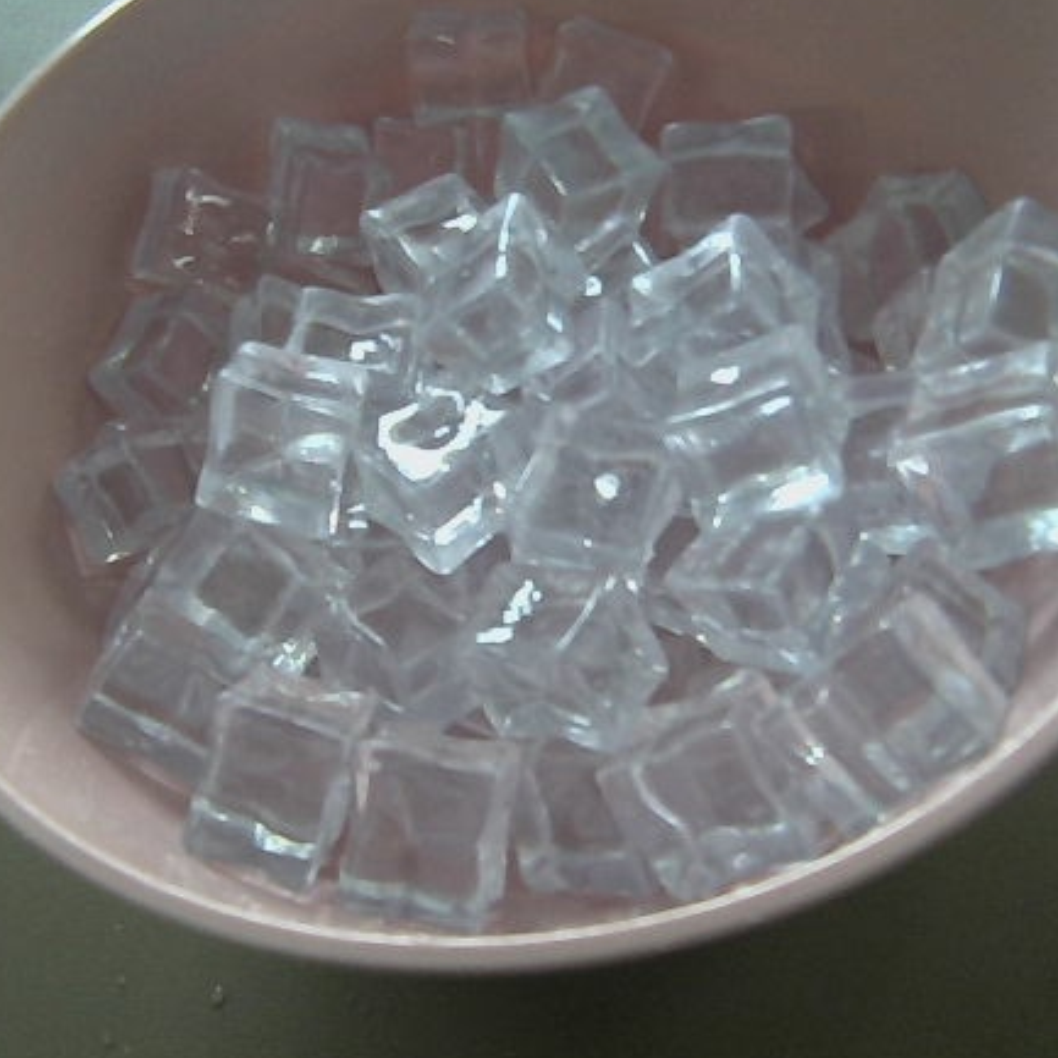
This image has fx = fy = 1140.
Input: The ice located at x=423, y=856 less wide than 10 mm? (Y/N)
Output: N
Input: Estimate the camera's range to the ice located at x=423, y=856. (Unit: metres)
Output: 0.164
